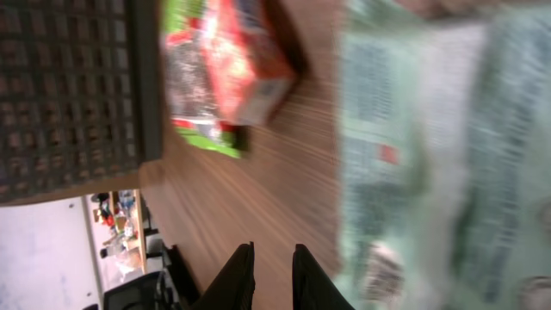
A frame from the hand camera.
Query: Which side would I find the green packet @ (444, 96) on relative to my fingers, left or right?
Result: right
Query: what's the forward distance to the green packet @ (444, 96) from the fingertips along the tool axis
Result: approx. 1.9 cm
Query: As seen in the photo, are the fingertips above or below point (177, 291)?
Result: above
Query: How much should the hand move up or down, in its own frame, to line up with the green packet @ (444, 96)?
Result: up: 5.1 cm
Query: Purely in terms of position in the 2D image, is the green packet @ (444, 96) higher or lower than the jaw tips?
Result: higher
